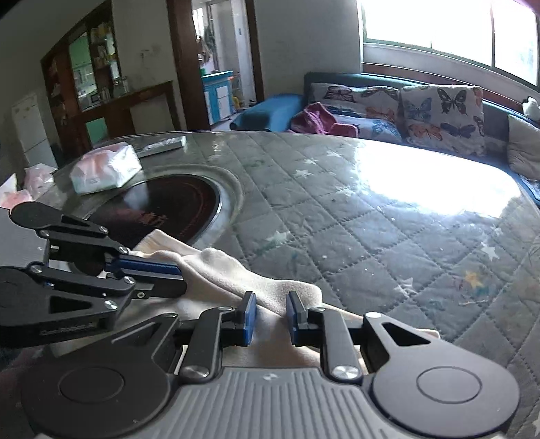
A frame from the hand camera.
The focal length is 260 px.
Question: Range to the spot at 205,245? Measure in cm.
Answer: 25.6 cm

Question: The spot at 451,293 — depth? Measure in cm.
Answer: 17.3 cm

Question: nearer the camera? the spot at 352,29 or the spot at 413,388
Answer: the spot at 413,388

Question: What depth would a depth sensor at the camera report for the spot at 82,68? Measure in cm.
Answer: 244.7 cm

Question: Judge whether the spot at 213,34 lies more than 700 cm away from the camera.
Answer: no

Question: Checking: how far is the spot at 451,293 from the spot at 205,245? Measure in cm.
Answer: 24.1 cm

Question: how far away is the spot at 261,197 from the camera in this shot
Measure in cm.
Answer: 32.0 cm

